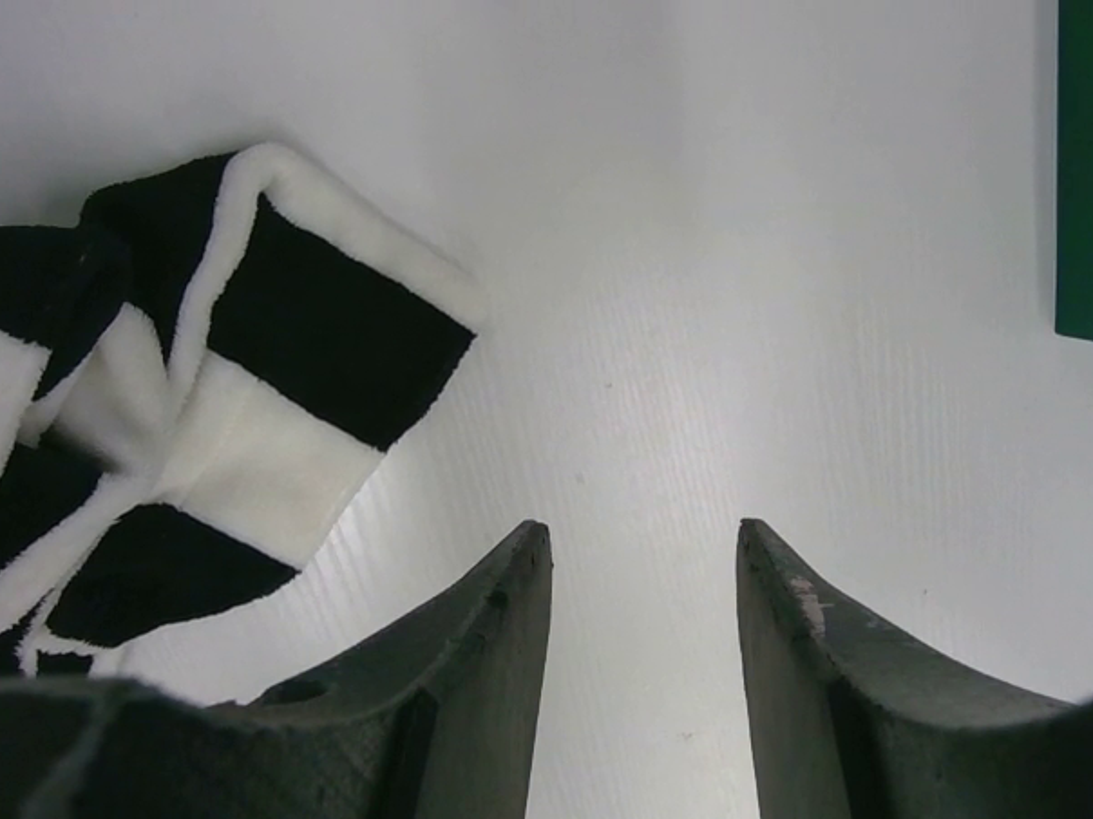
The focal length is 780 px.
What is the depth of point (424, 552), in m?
0.30
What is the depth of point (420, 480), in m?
0.29
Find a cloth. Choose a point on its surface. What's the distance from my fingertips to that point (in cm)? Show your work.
Where the fingertips would meet: pixel (640, 533), depth ≈ 14.9 cm
Cloth: pixel (156, 371), depth ≈ 23.5 cm
Ahead = object depth − fingertip depth = 23.5 − 14.9 = 8.6 cm
Right of the fingertips ≈ -14.8 cm
Down from the fingertips ≈ -3.8 cm
Total distance = √(ahead² + right² + down²) = √(8.6² + (-14.8)² + (-3.8)²) = 17.5 cm
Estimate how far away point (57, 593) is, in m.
0.23
